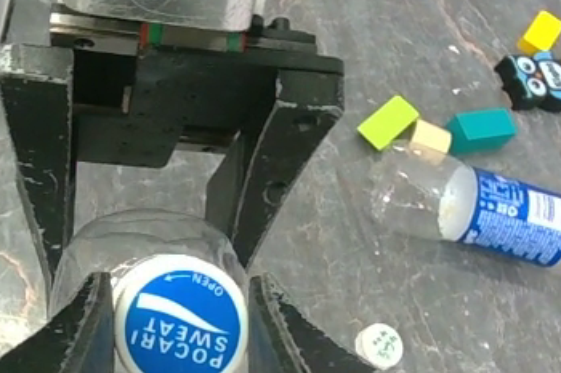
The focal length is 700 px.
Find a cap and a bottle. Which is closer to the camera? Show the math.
Cap: at (177, 295), depth ~ 13.6 cm
Bottle: at (441, 199), depth ~ 50.5 cm
Comparison: 13.6 < 50.5
Closer to the camera: cap
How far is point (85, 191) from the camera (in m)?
0.480
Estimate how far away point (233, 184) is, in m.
0.237
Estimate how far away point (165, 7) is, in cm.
14.9
